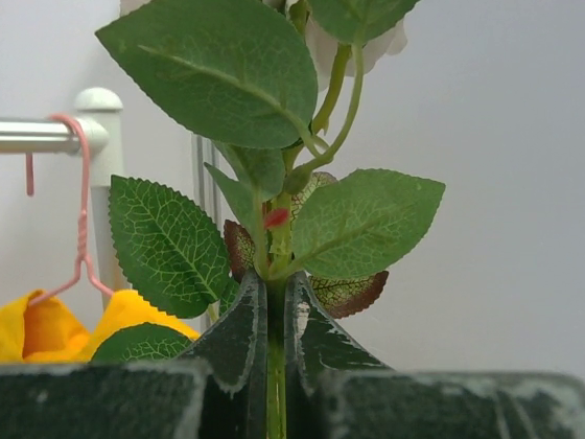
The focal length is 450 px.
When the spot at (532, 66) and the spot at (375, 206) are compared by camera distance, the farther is the spot at (532, 66).
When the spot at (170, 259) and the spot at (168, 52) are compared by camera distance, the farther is the spot at (170, 259).
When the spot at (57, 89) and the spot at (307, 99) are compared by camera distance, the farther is the spot at (57, 89).
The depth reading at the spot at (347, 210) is twelve centimetres.
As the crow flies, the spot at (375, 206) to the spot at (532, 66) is forty-six centimetres.
